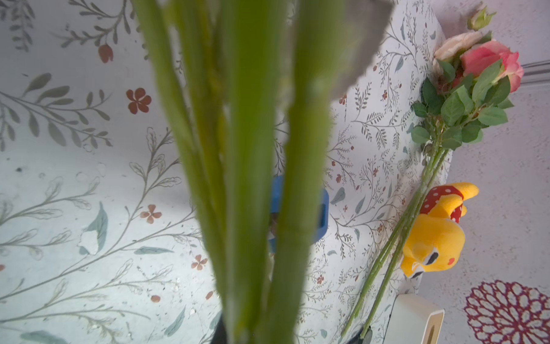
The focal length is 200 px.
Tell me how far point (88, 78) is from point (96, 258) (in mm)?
110

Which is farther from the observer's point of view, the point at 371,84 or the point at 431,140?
the point at 431,140

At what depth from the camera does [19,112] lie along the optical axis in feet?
0.32

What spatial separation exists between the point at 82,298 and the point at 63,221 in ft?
0.17

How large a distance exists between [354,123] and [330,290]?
232 mm

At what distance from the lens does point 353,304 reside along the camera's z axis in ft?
1.20

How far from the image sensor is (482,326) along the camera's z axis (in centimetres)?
53.9

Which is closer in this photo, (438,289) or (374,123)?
(374,123)

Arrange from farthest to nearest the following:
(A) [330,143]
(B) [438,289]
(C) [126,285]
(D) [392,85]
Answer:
(B) [438,289] > (D) [392,85] > (A) [330,143] > (C) [126,285]

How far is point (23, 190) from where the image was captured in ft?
0.34

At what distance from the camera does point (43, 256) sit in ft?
0.36

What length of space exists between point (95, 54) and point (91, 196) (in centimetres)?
8.3

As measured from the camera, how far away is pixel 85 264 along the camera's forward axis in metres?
0.12

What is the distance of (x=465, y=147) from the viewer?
0.62 m

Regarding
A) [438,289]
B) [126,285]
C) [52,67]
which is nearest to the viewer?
[52,67]

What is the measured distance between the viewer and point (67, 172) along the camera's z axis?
4.42 inches

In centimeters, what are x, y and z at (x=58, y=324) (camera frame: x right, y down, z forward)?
(-14.1, 9.4, 11.9)

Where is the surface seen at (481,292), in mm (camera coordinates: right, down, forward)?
(498, 274, 550)

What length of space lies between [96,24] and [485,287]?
826mm

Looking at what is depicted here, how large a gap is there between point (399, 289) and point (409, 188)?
0.22m

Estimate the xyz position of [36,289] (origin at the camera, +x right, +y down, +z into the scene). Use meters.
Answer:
(-0.147, 0.068, 0.111)

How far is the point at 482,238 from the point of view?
56.7 cm
